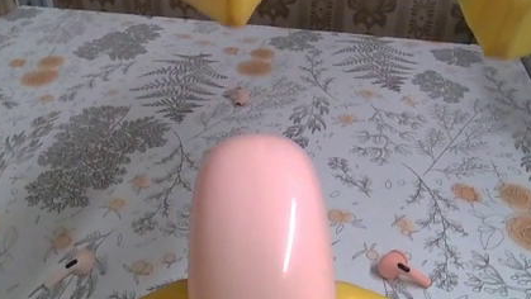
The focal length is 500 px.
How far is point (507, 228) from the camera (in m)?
0.347
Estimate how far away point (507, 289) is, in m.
0.302
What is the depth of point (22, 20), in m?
0.697
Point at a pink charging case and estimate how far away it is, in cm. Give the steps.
Location: (261, 266)
Opposite edges: (188, 284), (334, 280)
Size in pixels = √((334 − 188)² + (284 − 280)²) = 146 px
Real size ≈ 1.9 cm
Depth = focal length × real size / size in pixels = 500 × 1.9 / 146 = 6.5 cm
